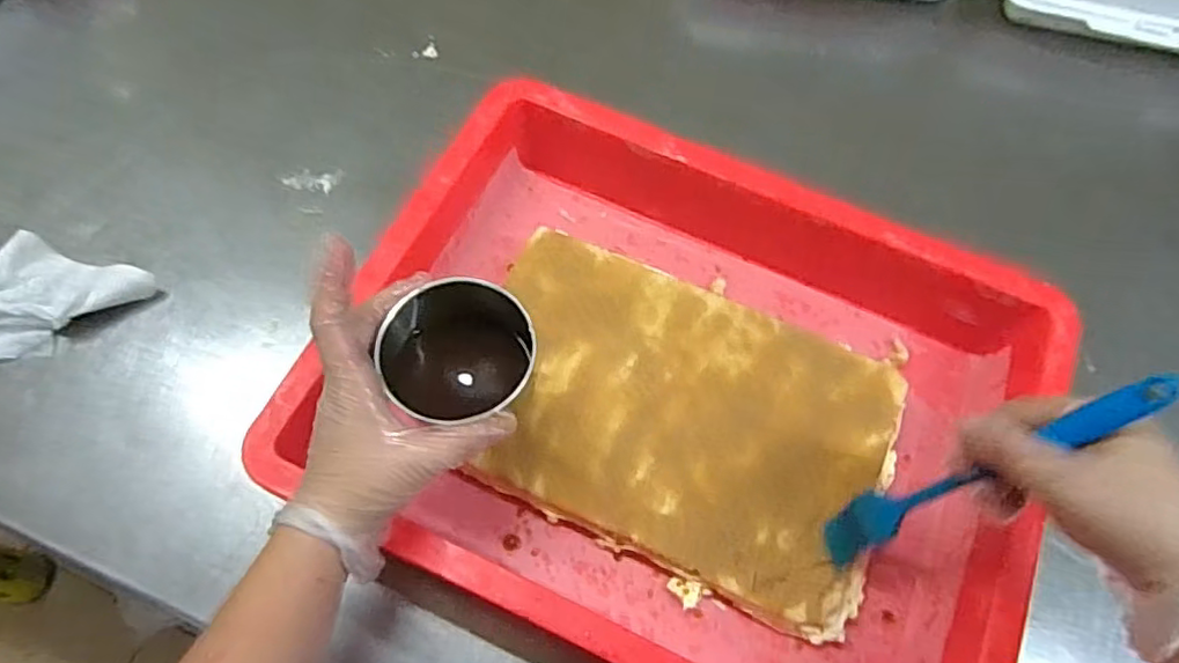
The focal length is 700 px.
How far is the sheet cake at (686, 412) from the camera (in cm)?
49.1
